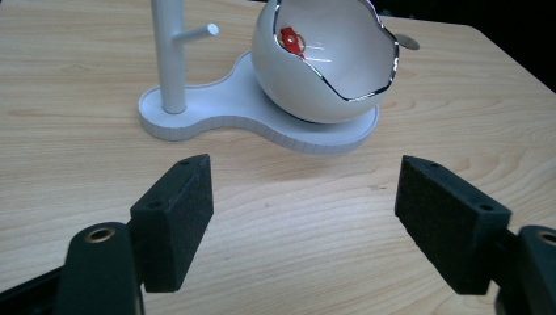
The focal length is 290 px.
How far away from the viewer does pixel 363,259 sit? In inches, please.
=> About 8.8 in from the camera.
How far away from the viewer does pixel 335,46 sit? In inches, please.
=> About 12.0 in from the camera.
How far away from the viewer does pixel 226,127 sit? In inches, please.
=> About 10.7 in from the camera.
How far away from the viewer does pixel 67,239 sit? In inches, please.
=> About 7.1 in from the camera.
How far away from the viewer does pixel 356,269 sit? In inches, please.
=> About 8.5 in from the camera.
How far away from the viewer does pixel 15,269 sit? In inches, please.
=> About 6.5 in from the camera.
